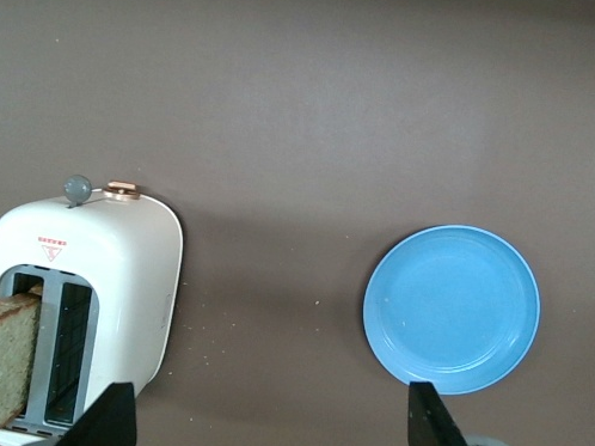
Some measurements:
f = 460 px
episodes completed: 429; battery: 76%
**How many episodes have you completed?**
429 episodes

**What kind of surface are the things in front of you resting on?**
A plain greyish-brown surface

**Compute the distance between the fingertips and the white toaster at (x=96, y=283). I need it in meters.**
0.267 m

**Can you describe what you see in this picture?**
A white toaster with a slice of bread in it and a round blue plate sit on a plain, crumb-dotted surface, with two dark gripper fingers at the bottom edge.

